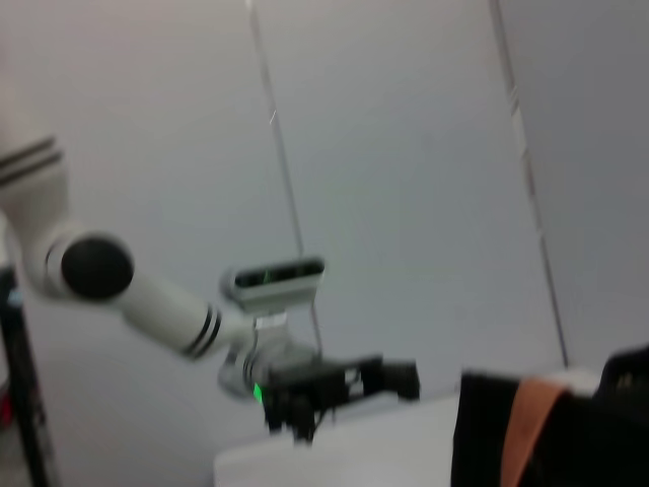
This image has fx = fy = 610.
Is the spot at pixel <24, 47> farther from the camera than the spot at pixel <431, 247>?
No.
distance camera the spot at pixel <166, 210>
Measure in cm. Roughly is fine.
88 centimeters.
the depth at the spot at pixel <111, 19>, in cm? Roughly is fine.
86 centimeters.
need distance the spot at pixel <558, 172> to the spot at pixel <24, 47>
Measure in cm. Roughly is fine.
79 centimeters.
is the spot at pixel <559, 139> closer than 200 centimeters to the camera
Yes.
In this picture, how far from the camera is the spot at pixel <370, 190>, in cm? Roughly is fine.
94 centimeters.
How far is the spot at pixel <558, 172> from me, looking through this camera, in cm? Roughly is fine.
95 centimeters.
